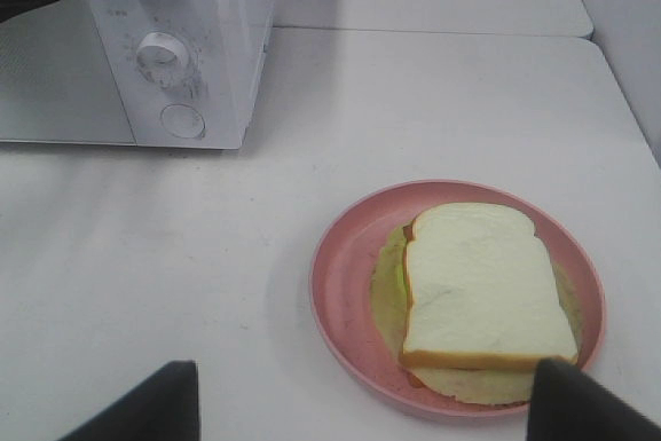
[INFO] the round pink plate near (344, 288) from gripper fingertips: 31 cm
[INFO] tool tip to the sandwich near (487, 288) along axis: 24 cm
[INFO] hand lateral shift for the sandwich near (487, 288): 8 cm to the right
